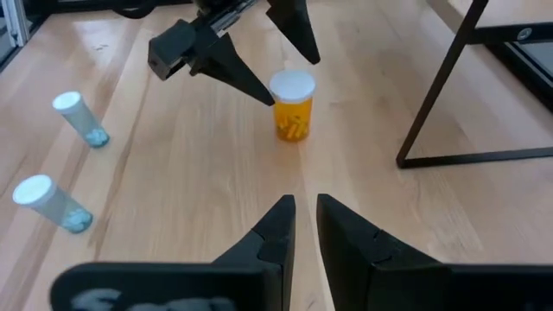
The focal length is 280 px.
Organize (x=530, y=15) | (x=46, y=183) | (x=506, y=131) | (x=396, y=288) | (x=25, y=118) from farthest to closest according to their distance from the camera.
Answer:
(x=25, y=118) → (x=506, y=131) → (x=46, y=183) → (x=530, y=15) → (x=396, y=288)

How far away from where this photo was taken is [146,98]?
1.200 ft

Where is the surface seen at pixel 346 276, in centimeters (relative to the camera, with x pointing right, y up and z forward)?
(1.8, -3.1, 7.3)

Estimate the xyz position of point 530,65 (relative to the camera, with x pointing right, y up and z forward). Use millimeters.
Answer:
(328, 119, 359)

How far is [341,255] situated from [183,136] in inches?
11.05

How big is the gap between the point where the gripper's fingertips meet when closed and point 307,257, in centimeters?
14.3

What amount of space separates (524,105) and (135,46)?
0.55m

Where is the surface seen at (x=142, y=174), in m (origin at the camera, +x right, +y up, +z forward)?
(-0.142, -0.018, 0.293)

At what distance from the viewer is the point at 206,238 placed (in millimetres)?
248

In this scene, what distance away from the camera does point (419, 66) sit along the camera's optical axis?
388 millimetres

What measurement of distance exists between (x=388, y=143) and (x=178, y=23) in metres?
0.23

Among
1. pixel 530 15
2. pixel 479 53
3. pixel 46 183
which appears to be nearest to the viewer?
pixel 530 15

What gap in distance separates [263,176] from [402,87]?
0.22 metres

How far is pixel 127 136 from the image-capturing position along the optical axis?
0.33 metres

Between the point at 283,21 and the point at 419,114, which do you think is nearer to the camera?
the point at 419,114

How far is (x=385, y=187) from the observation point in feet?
0.90

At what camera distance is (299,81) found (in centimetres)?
27.3

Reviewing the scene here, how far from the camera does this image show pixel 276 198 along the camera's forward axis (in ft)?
0.89

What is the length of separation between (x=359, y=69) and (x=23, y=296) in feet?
1.40

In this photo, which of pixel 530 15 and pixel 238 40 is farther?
pixel 238 40

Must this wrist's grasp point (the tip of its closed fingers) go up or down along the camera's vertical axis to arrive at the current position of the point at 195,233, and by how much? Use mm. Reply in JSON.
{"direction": "down", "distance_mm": 50}

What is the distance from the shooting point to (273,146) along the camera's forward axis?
0.31 m

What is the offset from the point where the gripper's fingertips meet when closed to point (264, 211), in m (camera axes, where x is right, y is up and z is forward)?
(-0.022, -0.032, 0.153)

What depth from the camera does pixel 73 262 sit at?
0.24 m

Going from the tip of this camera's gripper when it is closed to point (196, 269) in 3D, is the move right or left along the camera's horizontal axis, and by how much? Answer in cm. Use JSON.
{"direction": "left", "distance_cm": 2.1}

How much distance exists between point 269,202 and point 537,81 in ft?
1.21

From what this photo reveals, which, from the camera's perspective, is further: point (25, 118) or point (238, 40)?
point (238, 40)
